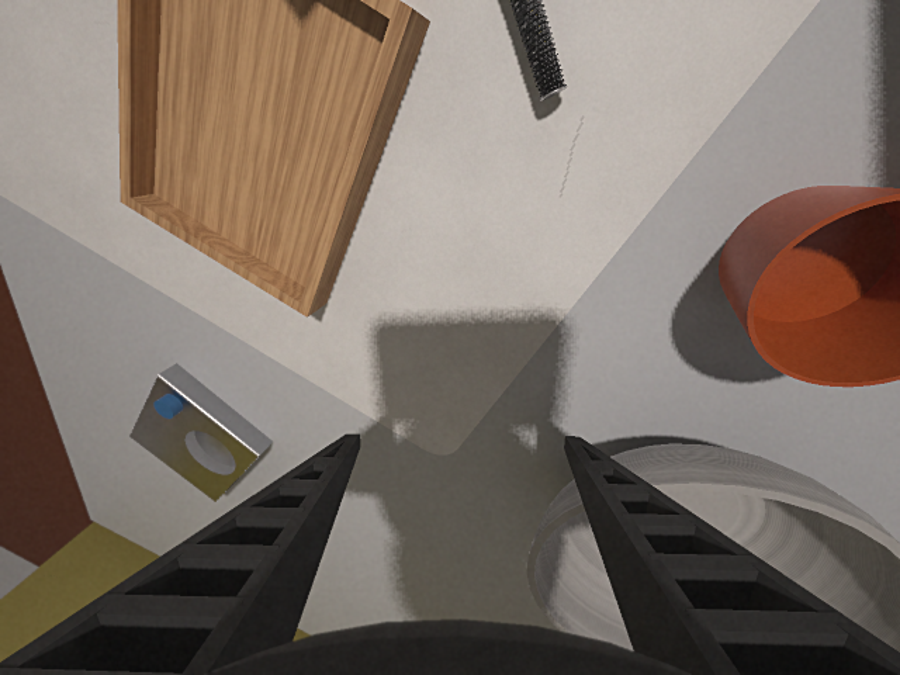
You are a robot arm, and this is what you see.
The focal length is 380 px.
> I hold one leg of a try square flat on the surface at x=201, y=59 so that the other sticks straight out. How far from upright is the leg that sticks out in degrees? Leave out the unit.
0
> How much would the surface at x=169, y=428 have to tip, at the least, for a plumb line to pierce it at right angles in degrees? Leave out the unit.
0
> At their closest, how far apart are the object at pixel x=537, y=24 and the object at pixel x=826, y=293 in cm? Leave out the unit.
6
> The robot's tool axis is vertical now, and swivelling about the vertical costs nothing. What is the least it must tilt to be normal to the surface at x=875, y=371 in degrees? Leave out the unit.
85
